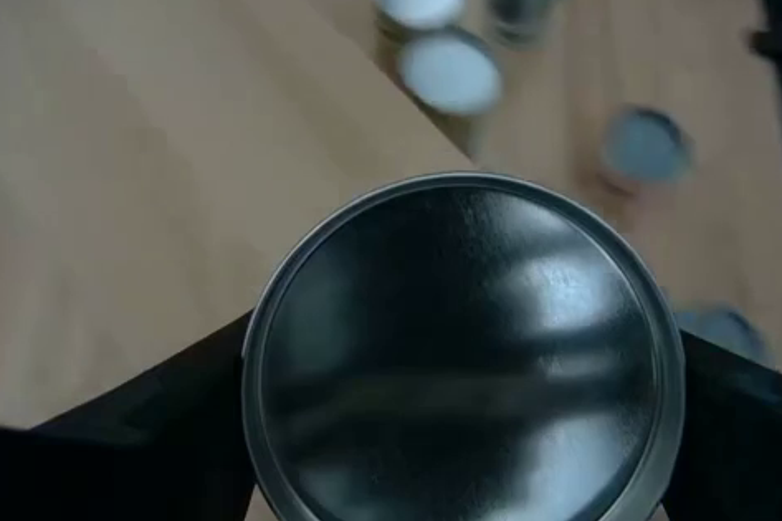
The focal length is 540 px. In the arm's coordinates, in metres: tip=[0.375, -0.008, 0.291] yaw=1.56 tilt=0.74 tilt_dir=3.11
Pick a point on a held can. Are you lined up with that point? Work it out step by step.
Held can: at (463, 364)
Where the gripper would land if lowered straight down: (458, 339)
Offset right in the picture ≈ -0.002 m
Offset up in the picture ≈ -0.010 m
Picture right, in the arm's axes = (cos(yaw), sin(yaw)) = (cos(1.56), sin(1.56)) = (0.011, 1.000)
Picture up, in the arm's axes = (-sin(yaw), cos(yaw)) = (-1.000, 0.011)
Move = offset right * picture right + offset up * picture up = -0.002 * (0.011, 1.000) + (-0.010) * (-1.000, 0.011) = (0.010, -0.002) m
Target = tip + move = (0.375, -0.008) + (0.010, -0.002) = (0.385, -0.010) m
Distance to move = sqrt(0.010^2 + (-0.002)^2) = 0.010 m
Lined up (within 0.02 m)? 0.010 < 0.02, so yes
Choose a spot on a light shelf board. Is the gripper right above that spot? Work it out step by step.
Light shelf board: at (190, 141)
Where the gripper would land if lowered straight down: (458, 339)
Offset right in the picture ≈ -0.123 m
Offset up in the picture ≈ 0.135 m
Picture right, in the arm's axes = (cos(yaw), sin(yaw)) = (cos(1.56), sin(1.56)) = (0.011, 1.000)
Picture up, in the arm's axes = (-sin(yaw), cos(yaw)) = (-1.000, 0.011)
Move = offset right * picture right + offset up * picture up = -0.123 * (0.011, 1.000) + 0.135 * (-1.000, 0.011) = (-0.136, -0.122) m
Target = tip + move = (0.375, -0.008) + (-0.136, -0.122) = (0.239, -0.130) m
Distance to move = sqrt((-0.136)^2 + (-0.122)^2) = 0.183 m
Lined up (within 0.02 m)? 0.183 >= 0.02, so no
